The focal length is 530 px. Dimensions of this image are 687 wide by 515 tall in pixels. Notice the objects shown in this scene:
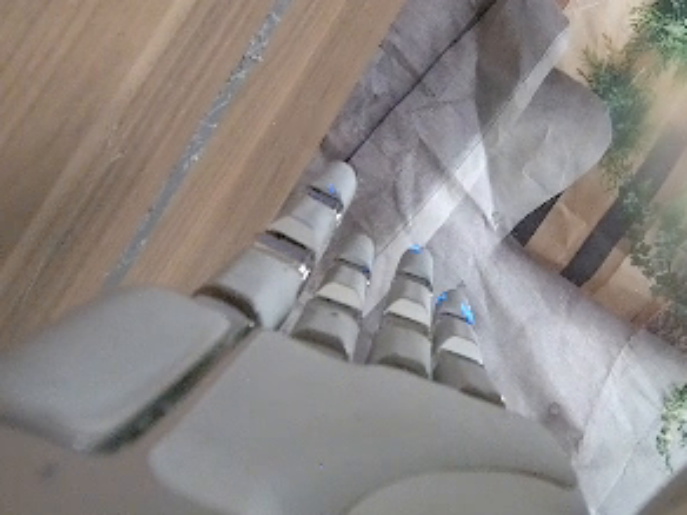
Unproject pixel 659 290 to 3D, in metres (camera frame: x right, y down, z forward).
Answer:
(0.338, 0.033, 0.510)

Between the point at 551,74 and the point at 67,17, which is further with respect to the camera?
the point at 551,74

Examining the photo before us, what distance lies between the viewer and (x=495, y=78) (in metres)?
0.538

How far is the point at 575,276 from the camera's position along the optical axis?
541 millimetres

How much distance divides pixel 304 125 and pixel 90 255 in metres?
0.227

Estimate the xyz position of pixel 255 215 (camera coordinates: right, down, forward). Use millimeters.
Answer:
(-69, -34, 468)

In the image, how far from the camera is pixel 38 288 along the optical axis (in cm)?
24.8

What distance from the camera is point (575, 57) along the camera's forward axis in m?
0.503

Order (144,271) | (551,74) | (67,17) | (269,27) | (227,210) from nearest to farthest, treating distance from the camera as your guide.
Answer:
(67,17) → (269,27) → (144,271) → (227,210) → (551,74)

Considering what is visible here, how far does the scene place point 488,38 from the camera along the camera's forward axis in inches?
21.13

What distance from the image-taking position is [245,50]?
11.33 inches

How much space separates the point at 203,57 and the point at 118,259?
0.349 feet

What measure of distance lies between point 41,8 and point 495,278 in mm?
459

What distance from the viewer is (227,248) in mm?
453

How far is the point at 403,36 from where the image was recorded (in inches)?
21.29

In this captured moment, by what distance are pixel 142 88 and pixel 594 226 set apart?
0.454m

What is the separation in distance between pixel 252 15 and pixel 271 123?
0.374 ft

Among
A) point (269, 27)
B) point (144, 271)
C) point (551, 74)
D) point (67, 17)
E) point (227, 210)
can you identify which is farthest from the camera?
point (551, 74)

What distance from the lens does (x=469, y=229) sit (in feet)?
1.805

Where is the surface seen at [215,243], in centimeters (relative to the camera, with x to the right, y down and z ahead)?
(-9.0, -1.0, 41.6)

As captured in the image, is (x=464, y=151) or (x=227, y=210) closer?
(x=227, y=210)

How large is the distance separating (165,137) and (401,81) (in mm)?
336

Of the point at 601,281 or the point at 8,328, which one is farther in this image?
the point at 601,281
